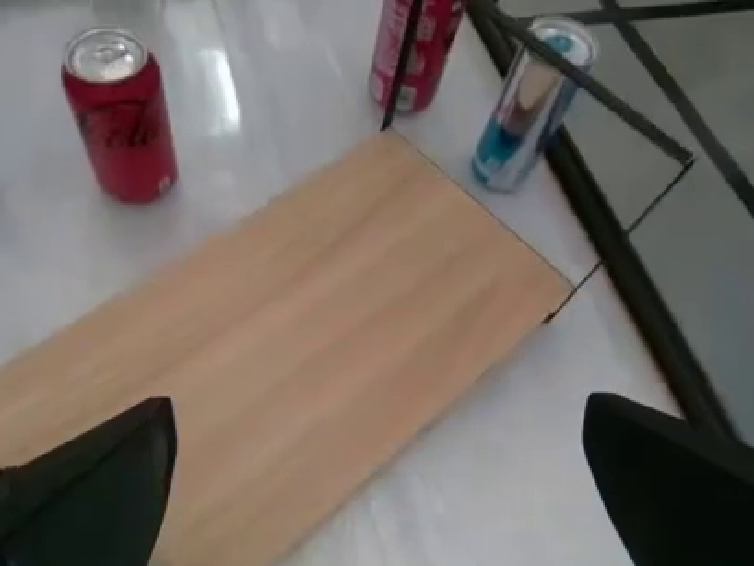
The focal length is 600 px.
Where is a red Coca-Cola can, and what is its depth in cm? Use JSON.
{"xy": [111, 74], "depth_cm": 38.4}
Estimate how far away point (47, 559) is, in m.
0.064
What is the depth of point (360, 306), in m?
0.414
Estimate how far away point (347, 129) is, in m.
0.557
